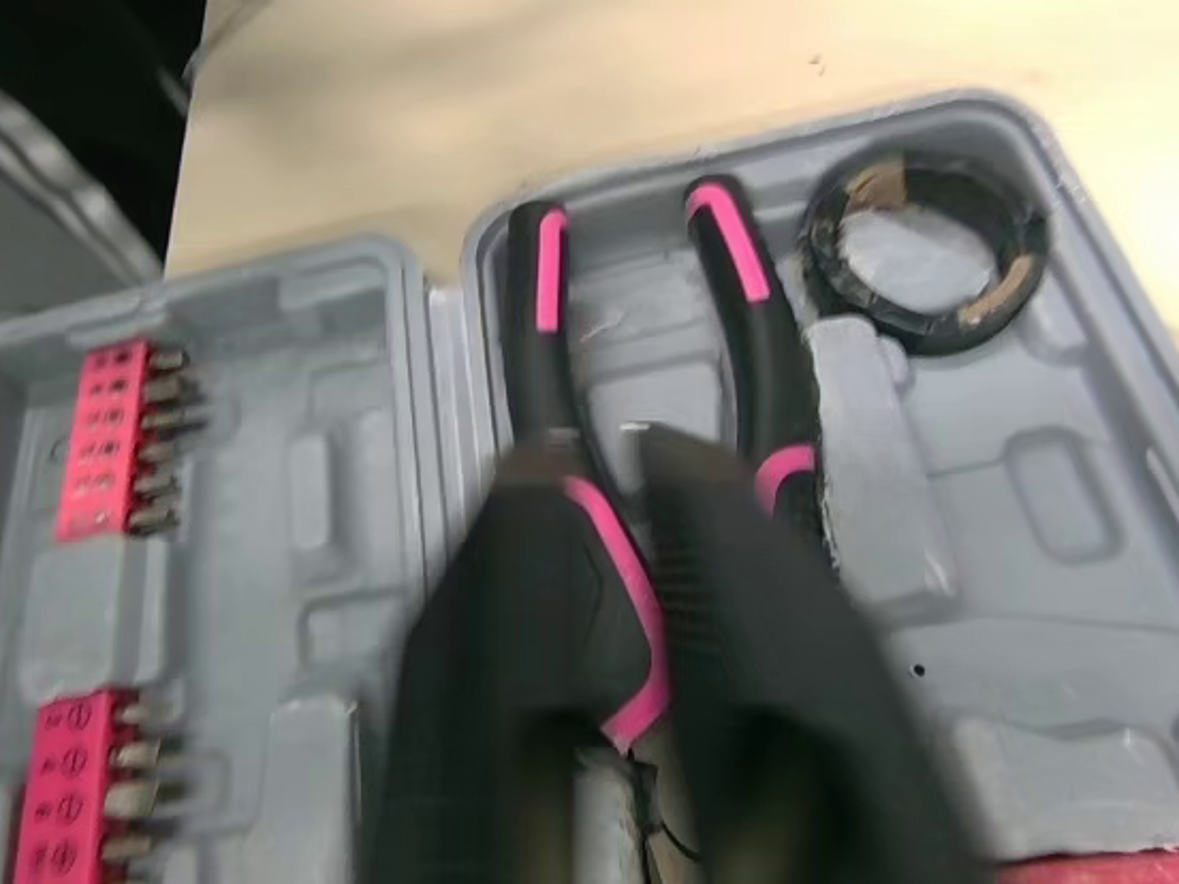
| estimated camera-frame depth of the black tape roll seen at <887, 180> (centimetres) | 17.3 |
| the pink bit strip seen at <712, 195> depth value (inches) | 6.8 |
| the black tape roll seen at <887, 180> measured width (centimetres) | 4.4 |
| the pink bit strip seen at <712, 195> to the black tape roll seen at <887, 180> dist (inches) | 1.4 |
